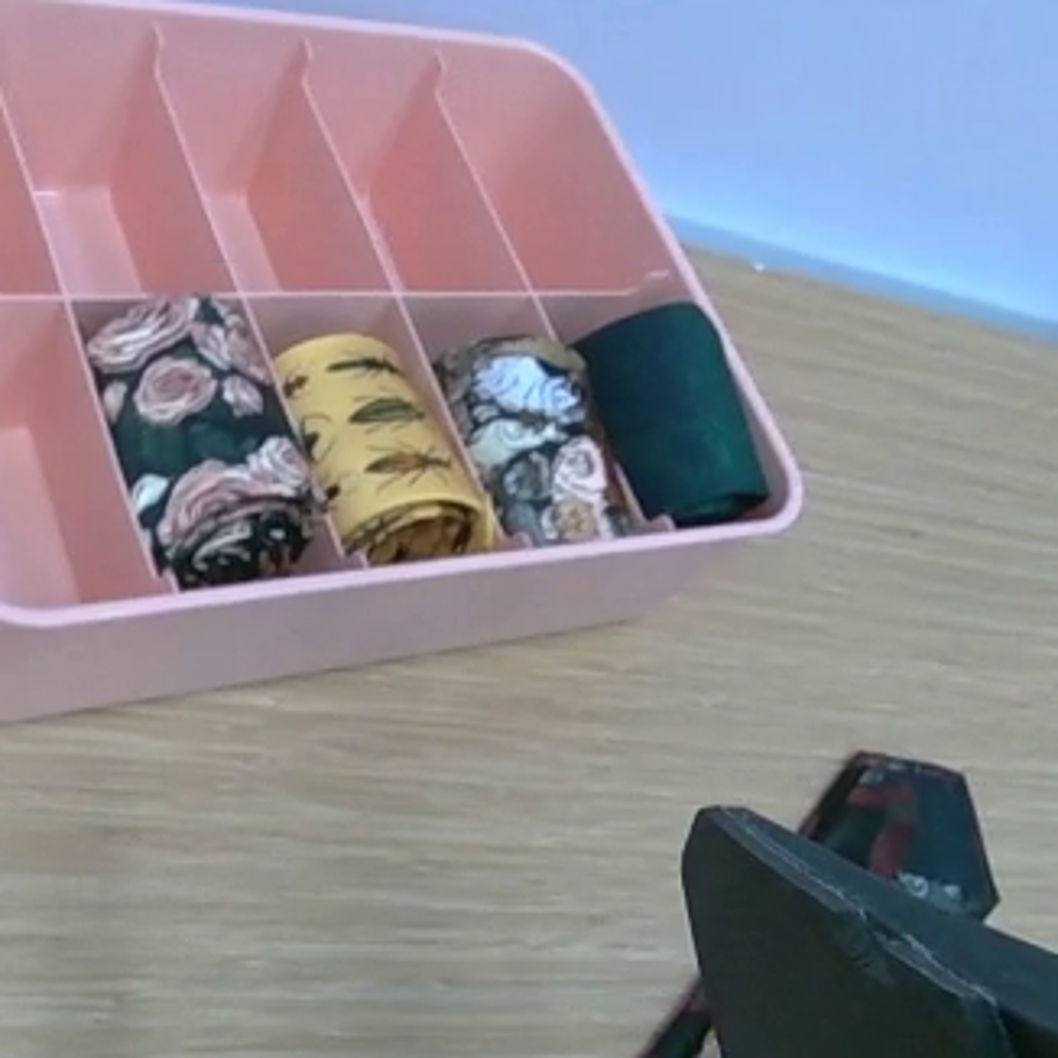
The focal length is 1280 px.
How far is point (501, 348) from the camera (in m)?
0.42
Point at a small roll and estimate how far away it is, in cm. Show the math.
Location: (215, 468)
Edge pixels: (124, 473), (284, 409)
Apparent span = √((284 − 124)² + (473 − 409)²) = 172 px
True span ≈ 5.1 cm
Depth = focal length × true span ÷ apparent span = 1280 × 5.1 ÷ 172 = 38.0 cm
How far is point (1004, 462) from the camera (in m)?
0.66
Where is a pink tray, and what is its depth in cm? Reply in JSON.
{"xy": [316, 144], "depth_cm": 47.6}
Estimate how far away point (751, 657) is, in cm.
52.4
